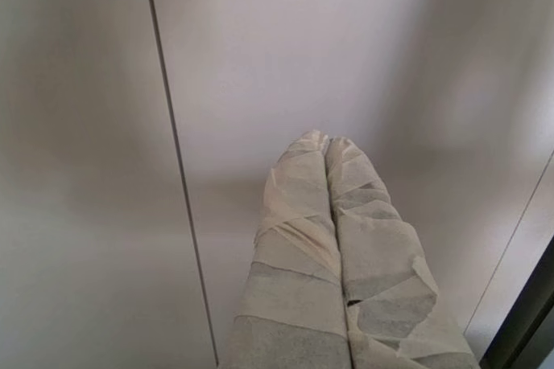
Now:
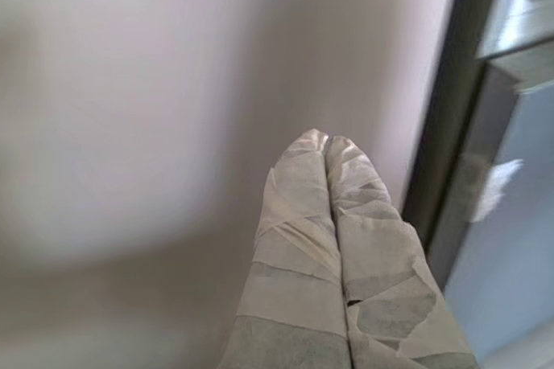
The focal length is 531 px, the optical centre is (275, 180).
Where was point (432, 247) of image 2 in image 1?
out of view
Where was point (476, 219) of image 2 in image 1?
out of view
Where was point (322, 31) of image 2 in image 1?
out of view
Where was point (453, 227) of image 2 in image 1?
out of view
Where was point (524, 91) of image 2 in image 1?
out of view
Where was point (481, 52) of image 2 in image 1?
out of view
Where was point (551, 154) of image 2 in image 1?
out of view
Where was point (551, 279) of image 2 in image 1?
out of view
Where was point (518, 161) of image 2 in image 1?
out of view
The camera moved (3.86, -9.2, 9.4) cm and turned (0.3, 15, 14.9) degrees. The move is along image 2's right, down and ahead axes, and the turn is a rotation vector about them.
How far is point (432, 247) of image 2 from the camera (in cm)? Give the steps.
Same point in image 1: out of view, so can't triangulate
Depth by eye ≈ 75.5 cm
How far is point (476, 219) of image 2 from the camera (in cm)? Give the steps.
Same point in image 1: out of view, so can't triangulate
Depth by eye ≈ 65.6 cm
